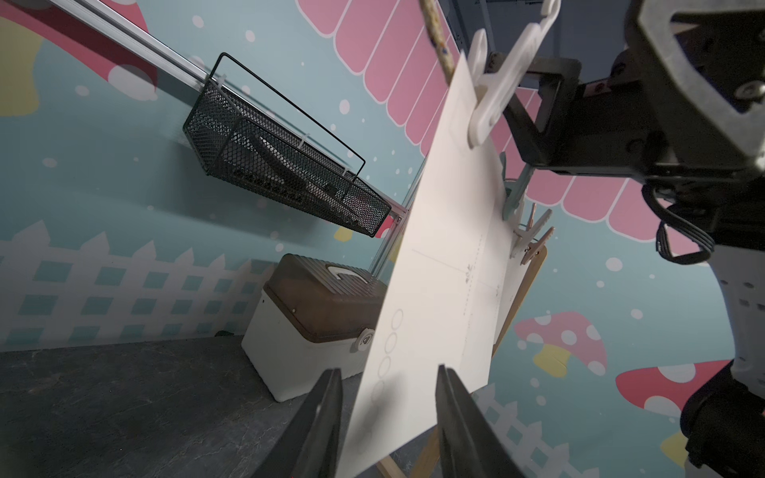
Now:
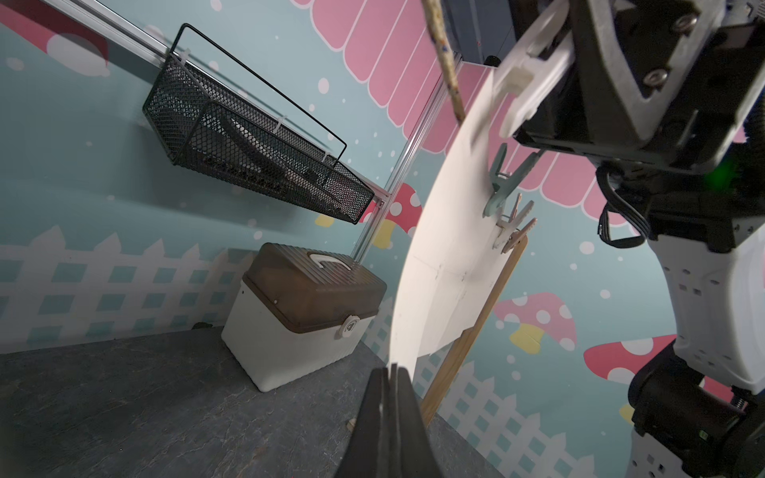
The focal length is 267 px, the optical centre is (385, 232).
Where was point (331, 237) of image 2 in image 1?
[349, 252]
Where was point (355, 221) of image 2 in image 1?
[372, 234]
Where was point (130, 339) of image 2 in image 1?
[158, 343]
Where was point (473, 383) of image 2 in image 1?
[495, 408]
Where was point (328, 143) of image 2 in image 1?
[347, 160]
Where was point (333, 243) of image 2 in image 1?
[351, 258]
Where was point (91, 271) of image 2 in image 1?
[129, 276]
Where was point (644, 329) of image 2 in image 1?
[684, 353]
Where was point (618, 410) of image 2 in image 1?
[659, 445]
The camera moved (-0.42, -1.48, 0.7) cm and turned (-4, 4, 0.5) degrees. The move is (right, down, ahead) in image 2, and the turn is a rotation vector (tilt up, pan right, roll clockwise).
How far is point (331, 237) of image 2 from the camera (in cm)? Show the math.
Match in image 1: (349, 252)
Lens distortion: small
With the camera's turn undone = (349, 252) rotated by (4, -4, -0.5) degrees = (330, 234)
Parallax in y = 234 - 237 = -3 px, too small to triangulate
Depth by eye: about 83.3 cm
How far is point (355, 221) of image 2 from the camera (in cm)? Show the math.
Match in image 1: (372, 234)
Lens distortion: small
With the camera's turn undone = (372, 234) rotated by (4, -4, -0.5) degrees = (353, 215)
Parallax in y = 215 - 221 = -6 px, too small to triangulate
Depth by eye: about 60.6 cm
